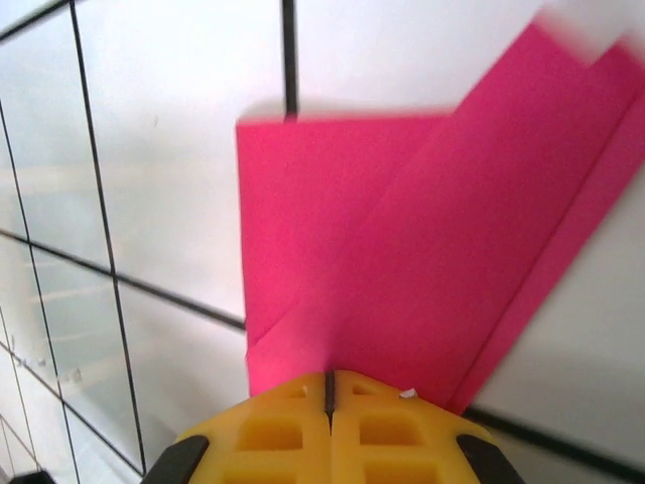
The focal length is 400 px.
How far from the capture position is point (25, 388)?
299mm

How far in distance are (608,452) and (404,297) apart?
4.0 cm

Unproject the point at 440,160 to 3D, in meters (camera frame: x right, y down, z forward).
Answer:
(0.020, -0.015, 0.068)

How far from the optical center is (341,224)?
0.083 metres

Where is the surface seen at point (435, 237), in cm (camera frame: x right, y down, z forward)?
(2.0, -0.2, 7.1)

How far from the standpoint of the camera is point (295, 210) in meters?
0.090

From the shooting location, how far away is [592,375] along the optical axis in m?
0.061

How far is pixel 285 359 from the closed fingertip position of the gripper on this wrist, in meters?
0.016

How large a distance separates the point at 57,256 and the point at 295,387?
0.172m

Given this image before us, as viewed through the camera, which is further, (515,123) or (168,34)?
(168,34)

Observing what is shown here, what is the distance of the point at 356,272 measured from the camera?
84 mm

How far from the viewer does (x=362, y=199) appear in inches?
3.11

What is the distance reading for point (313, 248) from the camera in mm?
89

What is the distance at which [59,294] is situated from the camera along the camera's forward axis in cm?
20.6

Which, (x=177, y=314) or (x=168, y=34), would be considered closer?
(x=168, y=34)

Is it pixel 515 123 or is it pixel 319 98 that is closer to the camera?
pixel 515 123

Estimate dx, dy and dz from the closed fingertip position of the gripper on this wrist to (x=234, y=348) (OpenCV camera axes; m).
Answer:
(-0.028, -0.004, 0.025)

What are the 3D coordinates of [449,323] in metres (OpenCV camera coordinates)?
(0.024, 0.014, 0.073)

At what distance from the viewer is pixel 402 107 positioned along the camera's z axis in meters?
0.071

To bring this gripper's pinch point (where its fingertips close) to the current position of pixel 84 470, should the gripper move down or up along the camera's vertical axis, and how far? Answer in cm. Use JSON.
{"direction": "down", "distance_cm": 10.6}

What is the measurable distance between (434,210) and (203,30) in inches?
2.90

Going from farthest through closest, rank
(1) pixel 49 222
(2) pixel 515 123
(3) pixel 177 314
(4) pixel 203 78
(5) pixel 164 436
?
1. (1) pixel 49 222
2. (5) pixel 164 436
3. (3) pixel 177 314
4. (4) pixel 203 78
5. (2) pixel 515 123

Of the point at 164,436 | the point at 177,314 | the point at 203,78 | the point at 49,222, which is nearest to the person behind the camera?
the point at 203,78

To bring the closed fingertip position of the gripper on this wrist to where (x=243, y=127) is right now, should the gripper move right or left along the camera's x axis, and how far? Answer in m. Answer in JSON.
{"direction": "left", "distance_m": 0.021}

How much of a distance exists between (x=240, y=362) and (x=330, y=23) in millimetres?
92
